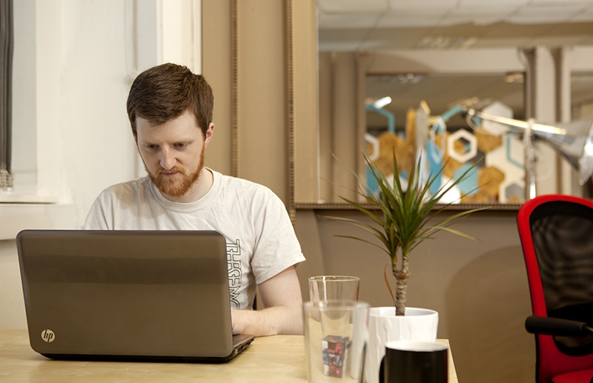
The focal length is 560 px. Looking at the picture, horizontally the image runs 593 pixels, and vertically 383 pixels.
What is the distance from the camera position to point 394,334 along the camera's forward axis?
0.76m

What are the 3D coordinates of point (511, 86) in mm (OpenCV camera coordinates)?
(2071, -1016, 5434)

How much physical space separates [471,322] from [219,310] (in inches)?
58.9

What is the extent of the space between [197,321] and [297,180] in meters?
1.43

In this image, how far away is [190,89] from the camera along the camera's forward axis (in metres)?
1.42

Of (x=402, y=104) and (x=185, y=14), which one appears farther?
(x=402, y=104)

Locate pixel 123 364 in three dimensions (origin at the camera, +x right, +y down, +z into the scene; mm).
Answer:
(-278, 277, 903)

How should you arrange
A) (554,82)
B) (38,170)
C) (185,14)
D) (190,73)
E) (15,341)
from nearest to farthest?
(15,341) → (190,73) → (38,170) → (185,14) → (554,82)

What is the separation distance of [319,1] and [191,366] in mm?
4013

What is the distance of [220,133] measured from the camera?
7.58 feet

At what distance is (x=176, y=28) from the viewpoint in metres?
2.19

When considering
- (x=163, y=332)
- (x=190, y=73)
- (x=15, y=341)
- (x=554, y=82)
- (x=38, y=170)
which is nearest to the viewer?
(x=163, y=332)

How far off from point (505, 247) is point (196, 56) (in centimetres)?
143

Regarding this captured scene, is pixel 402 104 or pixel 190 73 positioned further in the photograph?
pixel 402 104

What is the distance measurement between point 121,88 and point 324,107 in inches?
105

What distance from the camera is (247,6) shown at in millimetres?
2346

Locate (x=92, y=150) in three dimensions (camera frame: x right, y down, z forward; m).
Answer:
(-0.76, -0.15, 2.08)

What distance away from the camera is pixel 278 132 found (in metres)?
2.31

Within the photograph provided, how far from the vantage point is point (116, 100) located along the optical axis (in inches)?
85.4

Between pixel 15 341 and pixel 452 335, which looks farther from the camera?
pixel 452 335

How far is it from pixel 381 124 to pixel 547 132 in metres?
3.43

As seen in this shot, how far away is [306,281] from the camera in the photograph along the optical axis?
2.21 m

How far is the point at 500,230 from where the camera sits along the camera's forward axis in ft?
6.94
